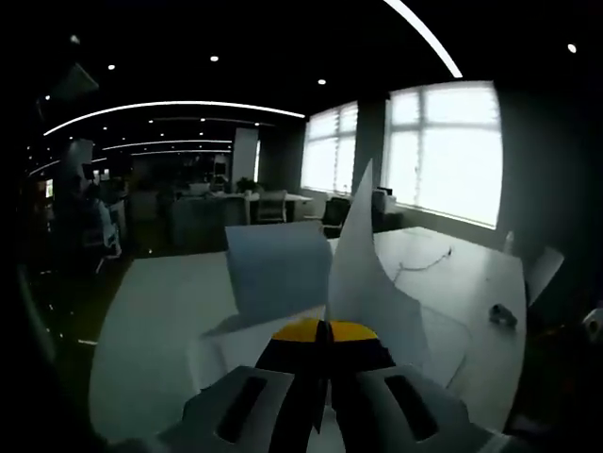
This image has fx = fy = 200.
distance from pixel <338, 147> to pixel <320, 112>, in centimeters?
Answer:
About 107 cm.
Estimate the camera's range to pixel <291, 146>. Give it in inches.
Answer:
About 211 in.
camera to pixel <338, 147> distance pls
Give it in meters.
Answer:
About 3.72 m.
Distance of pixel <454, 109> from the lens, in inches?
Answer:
About 67 in.
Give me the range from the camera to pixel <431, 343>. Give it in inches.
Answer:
About 9 in.
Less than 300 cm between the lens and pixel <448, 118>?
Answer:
Yes.
